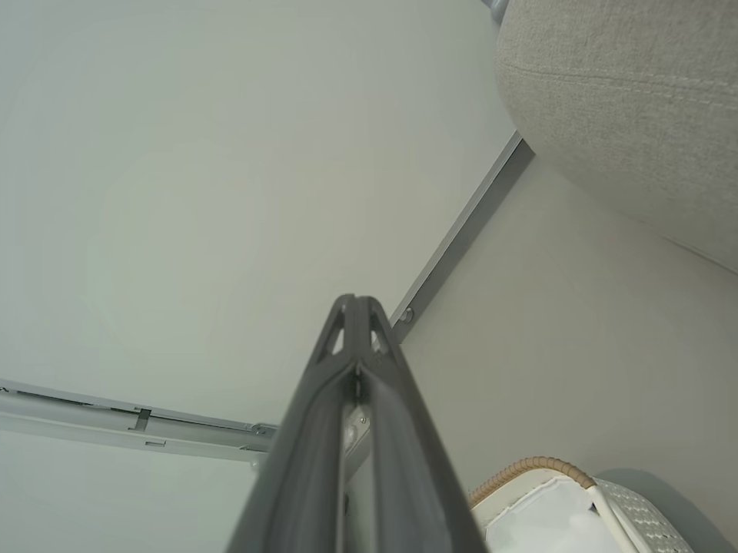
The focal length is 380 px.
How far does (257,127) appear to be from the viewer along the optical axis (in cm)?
56.0

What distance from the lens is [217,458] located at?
0.752 meters

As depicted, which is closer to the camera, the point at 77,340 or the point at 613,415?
the point at 613,415

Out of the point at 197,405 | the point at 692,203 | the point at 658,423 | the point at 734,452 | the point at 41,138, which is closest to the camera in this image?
the point at 692,203

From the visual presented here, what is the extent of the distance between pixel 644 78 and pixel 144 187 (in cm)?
61.3

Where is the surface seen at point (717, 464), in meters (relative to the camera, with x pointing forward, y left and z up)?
(0.373, -0.341, -0.184)

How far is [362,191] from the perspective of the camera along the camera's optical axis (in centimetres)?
65.5

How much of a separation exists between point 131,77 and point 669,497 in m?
0.814

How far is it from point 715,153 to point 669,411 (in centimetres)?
35.6

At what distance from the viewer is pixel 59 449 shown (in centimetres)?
61.0

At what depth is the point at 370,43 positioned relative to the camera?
1.771 feet

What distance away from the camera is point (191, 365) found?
76.5cm

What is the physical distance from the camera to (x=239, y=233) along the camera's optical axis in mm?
641

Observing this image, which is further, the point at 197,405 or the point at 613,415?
the point at 197,405

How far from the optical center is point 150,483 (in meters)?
0.648

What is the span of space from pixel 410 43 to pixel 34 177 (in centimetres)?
59.0

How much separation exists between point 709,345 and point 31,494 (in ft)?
3.107

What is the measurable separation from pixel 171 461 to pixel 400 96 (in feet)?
2.551

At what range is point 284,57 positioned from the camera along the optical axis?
522 millimetres

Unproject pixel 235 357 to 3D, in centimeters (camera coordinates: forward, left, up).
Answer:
(78.2, 28.2, -17.3)

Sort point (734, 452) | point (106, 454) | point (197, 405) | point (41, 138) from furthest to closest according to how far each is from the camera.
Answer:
1. point (197, 405)
2. point (106, 454)
3. point (41, 138)
4. point (734, 452)

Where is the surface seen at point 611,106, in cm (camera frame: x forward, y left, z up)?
(23.0, -14.5, 10.2)
